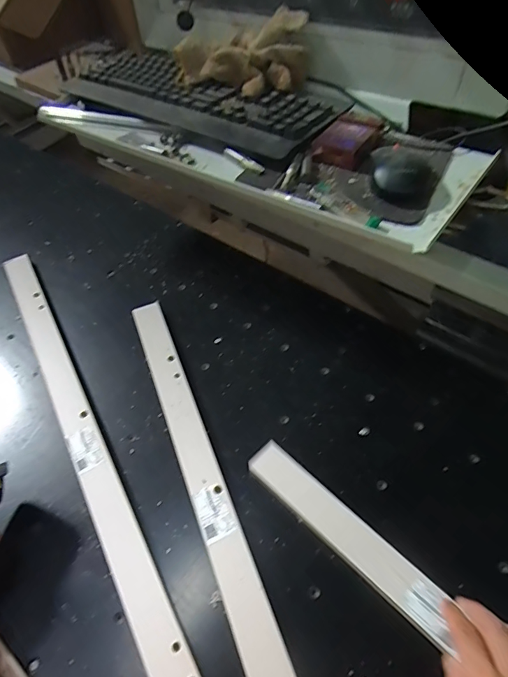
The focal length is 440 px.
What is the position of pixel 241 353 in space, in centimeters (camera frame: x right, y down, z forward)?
(-1.9, 2.2, 64.1)

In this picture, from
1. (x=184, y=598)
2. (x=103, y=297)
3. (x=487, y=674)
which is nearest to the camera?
(x=487, y=674)

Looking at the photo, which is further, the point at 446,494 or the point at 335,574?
the point at 446,494

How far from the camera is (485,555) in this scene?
46.6cm

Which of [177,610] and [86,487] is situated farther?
[86,487]

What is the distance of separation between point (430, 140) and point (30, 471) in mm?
656

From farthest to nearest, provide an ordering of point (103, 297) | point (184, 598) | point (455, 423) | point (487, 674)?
point (103, 297) > point (455, 423) > point (184, 598) > point (487, 674)

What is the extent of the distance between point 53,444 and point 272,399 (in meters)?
0.294

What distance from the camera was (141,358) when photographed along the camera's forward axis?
640 millimetres

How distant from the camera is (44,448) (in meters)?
0.573

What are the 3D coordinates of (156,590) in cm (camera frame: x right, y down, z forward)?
(-10.0, 25.8, 44.4)

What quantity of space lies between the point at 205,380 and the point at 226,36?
1.613 feet

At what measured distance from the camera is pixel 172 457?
0.544 metres

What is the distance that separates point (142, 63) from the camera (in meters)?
0.683

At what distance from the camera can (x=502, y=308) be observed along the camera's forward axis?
0.524m

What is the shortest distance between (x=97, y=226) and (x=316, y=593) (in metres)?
0.713

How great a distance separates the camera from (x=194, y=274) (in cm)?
74.9

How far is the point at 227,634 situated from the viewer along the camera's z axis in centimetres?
42.3

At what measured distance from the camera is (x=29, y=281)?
28.65 inches

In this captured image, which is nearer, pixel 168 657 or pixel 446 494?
pixel 168 657

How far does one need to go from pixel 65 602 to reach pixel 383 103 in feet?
2.295

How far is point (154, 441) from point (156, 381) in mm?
83

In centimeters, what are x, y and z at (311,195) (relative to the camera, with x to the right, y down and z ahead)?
(6.3, -15.5, 48.0)
